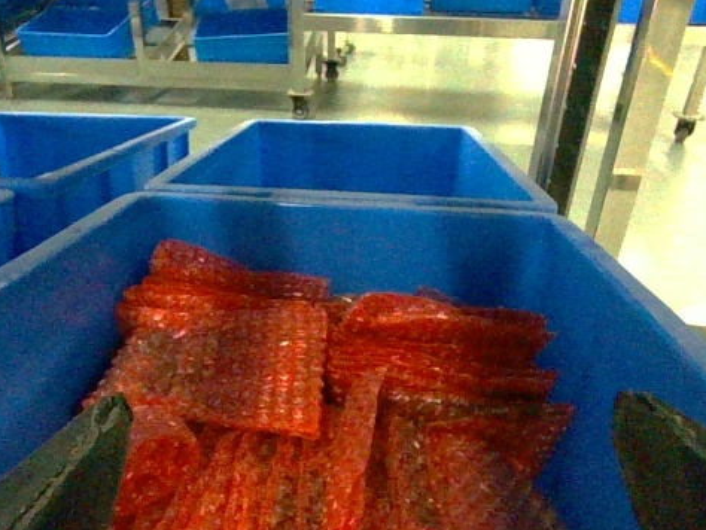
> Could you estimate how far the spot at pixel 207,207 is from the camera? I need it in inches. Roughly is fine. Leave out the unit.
19
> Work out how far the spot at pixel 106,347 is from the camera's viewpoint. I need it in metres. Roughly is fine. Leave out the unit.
0.40
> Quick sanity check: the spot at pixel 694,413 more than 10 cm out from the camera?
Yes
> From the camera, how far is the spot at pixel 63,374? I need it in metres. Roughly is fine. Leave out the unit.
0.34
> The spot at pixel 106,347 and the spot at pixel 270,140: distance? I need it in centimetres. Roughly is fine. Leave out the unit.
58
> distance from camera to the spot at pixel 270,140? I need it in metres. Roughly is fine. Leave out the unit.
0.91
